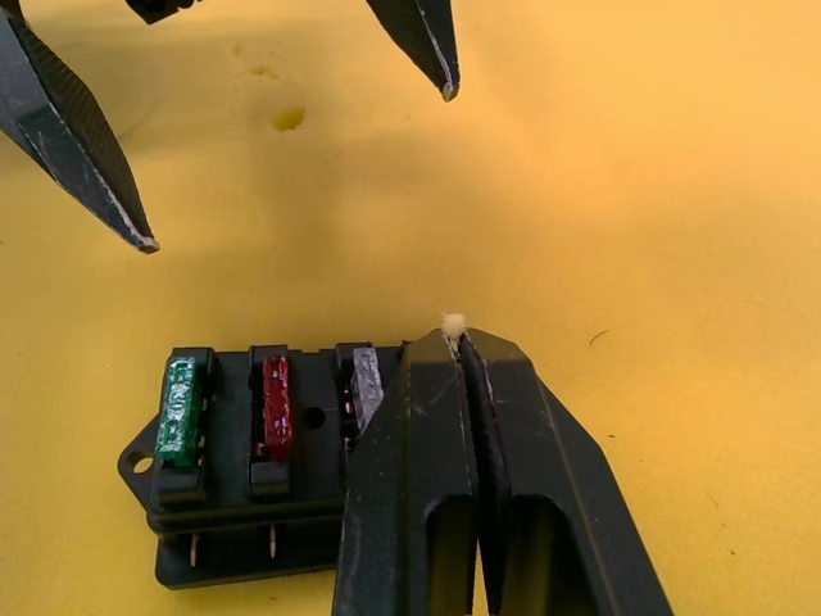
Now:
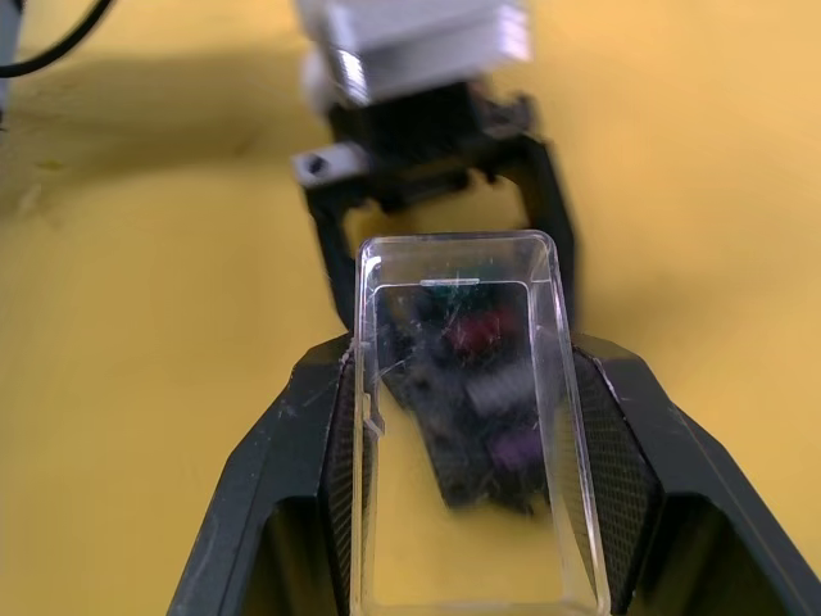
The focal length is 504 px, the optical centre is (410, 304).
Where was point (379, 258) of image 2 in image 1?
moved
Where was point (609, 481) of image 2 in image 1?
on the gripper
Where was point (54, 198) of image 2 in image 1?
out of view
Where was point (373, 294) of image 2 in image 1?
moved
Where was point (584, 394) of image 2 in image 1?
on the gripper
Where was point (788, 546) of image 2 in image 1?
on the gripper
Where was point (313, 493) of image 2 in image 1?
on the gripper
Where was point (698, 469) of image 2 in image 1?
on the gripper
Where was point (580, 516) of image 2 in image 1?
on the gripper
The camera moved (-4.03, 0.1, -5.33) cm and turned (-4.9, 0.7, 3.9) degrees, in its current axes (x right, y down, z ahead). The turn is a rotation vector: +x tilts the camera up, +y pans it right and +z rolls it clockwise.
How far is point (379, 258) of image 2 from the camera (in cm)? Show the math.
Match in image 1: it moved, so can't triangulate
Estimated depth ≈ 10.2 cm
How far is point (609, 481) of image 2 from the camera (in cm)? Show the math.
Match in image 1: it moves with the camera, so can't triangulate
Estimated depth ≈ 6.9 cm
